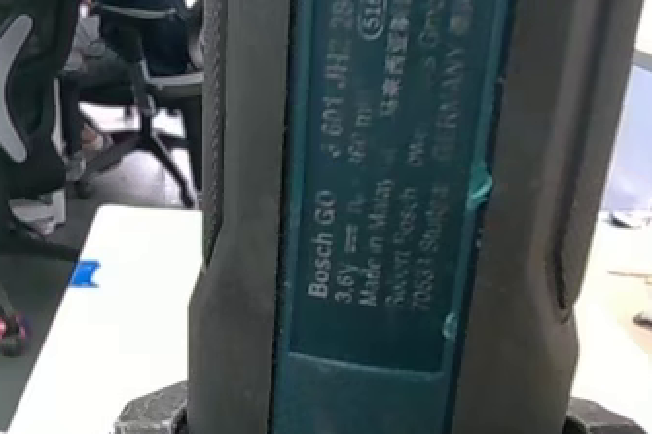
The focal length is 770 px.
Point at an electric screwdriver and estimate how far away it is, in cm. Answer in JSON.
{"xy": [425, 16], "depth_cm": 5.6}
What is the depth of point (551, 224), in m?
0.061
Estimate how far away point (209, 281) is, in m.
0.067
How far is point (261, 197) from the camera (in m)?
0.061
